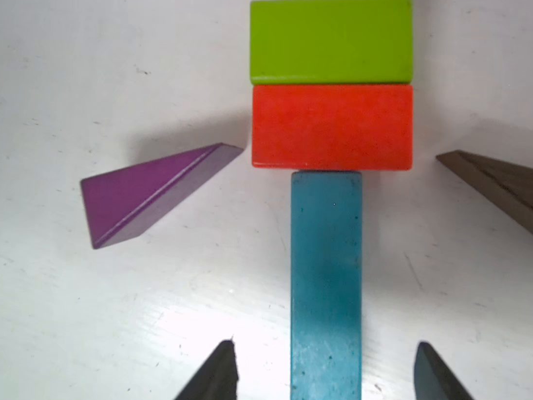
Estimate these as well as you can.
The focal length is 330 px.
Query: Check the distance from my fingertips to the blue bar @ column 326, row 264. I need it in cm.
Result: I estimate 4.3 centimeters.
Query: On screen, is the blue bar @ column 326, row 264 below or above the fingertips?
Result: The blue bar @ column 326, row 264 appears above the fingertips in the image.
